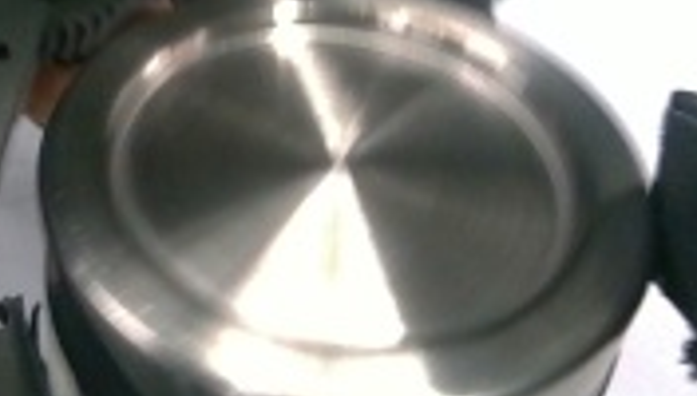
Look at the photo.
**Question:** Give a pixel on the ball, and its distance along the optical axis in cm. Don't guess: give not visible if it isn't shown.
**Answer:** not visible

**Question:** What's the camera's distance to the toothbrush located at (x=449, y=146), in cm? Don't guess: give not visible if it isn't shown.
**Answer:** not visible

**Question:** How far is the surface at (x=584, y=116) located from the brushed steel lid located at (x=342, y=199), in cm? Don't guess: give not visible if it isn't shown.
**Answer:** 2.9 cm

